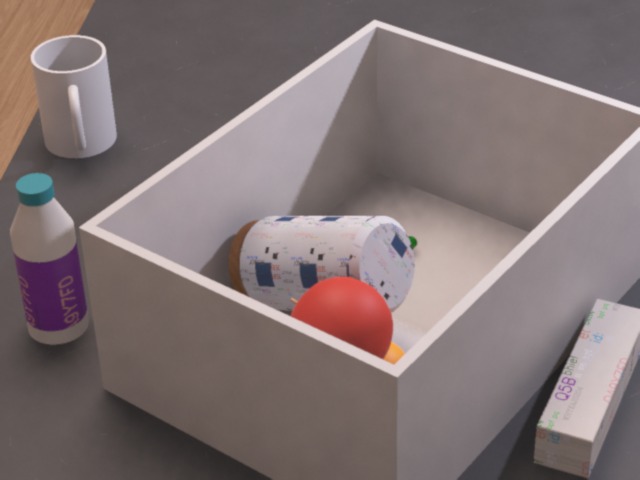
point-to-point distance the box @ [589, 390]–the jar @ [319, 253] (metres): 0.24
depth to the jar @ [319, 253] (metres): 1.24
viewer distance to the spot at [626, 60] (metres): 1.68
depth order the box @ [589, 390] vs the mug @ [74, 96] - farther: mug
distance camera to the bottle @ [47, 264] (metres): 1.27
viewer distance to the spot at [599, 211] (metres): 1.23
